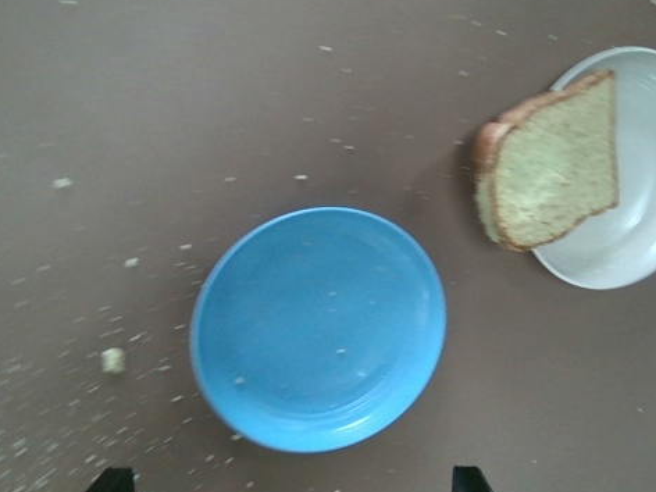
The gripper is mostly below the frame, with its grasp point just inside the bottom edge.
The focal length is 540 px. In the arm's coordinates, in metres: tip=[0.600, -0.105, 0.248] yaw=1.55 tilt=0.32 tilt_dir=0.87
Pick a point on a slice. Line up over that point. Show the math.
Slice: at (545, 170)
Where the gripper would land: (232, 273)
Gap right in the image ≈ 0.233 m
Gap up in the image ≈ 0.066 m
Image right, in the arm's axes = (cos(yaw), sin(yaw)) = (cos(1.55), sin(1.55)) = (0.021, 1.000)
Image up, in the arm's axes = (-sin(yaw), cos(yaw)) = (-1.000, 0.021)
Move = gap right × image right + gap up × image up = 0.233 × (0.021, 1.000) + 0.066 × (-1.000, 0.021) = (-0.061, 0.234) m
Target = tip + move = (0.600, -0.105) + (-0.061, 0.234) = (0.539, 0.129) m
Distance to move = √((-0.061)² + 0.234²) = 0.242 m
Lined up before the move (within 0.02 m)? 0.242 ≥ 0.02, so no
